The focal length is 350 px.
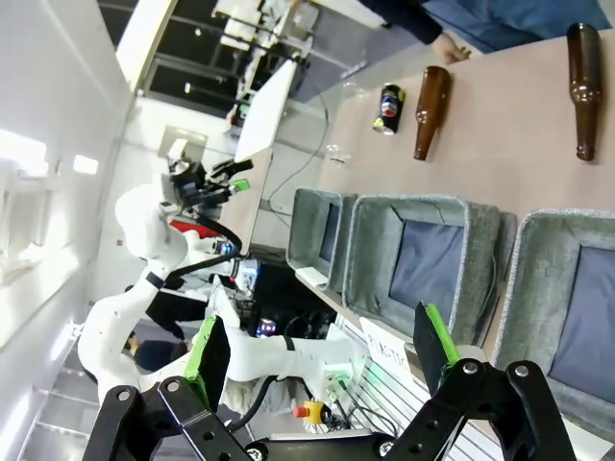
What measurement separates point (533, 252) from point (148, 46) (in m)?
5.29

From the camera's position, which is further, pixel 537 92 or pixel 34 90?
pixel 34 90

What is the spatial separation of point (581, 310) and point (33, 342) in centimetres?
390.6

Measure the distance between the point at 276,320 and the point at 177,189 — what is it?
6.399ft

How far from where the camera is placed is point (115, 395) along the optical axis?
0.09m

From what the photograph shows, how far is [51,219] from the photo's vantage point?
9.444ft

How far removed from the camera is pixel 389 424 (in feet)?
2.53

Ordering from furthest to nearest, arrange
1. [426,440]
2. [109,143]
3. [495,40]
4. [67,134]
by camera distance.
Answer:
[109,143] > [67,134] > [495,40] > [426,440]

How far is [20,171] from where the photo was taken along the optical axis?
207.7 cm

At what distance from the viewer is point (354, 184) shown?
0.92m

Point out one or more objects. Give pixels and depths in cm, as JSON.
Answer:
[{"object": "CAN basket", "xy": [538, 231], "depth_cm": 32.9}]

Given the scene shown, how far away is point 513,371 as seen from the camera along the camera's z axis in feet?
0.29

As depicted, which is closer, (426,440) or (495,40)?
(426,440)

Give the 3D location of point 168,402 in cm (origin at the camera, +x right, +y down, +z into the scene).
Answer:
(-3.9, 4.7, 8.6)

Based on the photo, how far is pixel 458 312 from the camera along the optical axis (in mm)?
410

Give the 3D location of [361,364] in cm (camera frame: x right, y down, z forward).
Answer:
(15.2, 35.5, 93.1)

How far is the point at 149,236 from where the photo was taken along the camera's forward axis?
28.47 inches

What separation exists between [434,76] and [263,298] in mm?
1750
